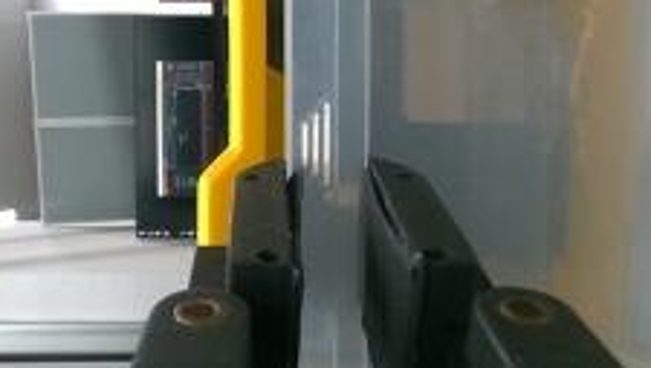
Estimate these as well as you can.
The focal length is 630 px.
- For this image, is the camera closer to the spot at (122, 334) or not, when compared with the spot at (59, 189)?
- yep
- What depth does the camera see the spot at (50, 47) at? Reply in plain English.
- About 188.3cm.
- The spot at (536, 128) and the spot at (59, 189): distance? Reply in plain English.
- 198.5cm or so.
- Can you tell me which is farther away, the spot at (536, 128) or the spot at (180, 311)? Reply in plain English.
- The spot at (536, 128) is further away.
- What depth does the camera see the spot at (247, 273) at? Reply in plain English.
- Around 7.7cm.
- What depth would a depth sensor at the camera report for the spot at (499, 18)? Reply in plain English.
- Looks like 17.0cm.
